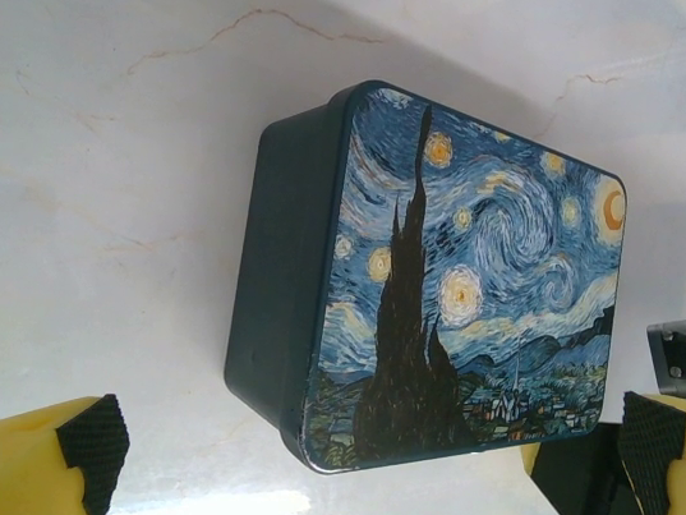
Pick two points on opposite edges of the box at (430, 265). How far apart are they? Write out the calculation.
Real size ≈ 12.6 cm
Edges: (402, 460), (454, 111)
Size in pixels = sqrt((454 - 402)^2 + (460 - 111)^2) = 353 px
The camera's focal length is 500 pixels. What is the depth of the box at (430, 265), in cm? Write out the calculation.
Depth = focal length * real size / size in pixels = 500 * 12.6 / 353 = 17.8 cm
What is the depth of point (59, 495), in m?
0.077
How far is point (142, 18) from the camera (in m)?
0.192
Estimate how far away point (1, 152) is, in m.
0.169
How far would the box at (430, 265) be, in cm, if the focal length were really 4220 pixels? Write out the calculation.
Depth = focal length * real size / size in pixels = 4220 * 12.6 / 353 = 150.6 cm
